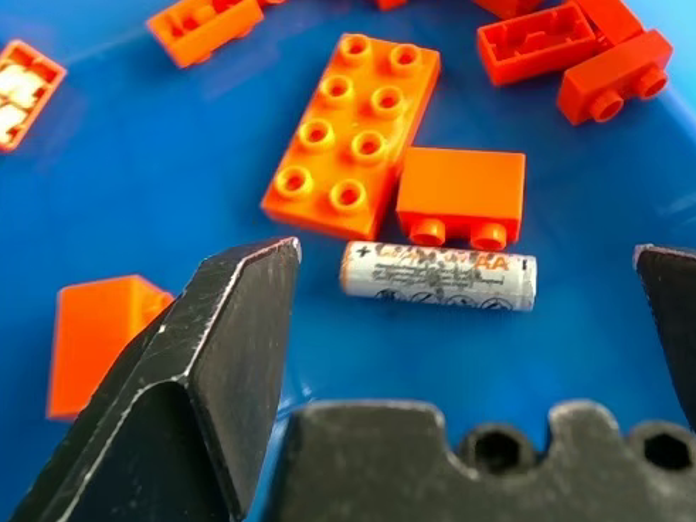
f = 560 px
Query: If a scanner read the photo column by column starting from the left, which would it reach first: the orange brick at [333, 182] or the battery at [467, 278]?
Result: the orange brick
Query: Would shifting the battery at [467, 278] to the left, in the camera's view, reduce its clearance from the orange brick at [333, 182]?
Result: yes
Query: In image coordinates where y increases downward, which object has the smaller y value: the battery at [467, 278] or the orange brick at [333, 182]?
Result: the orange brick
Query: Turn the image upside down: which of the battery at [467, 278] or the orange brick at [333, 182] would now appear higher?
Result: the battery
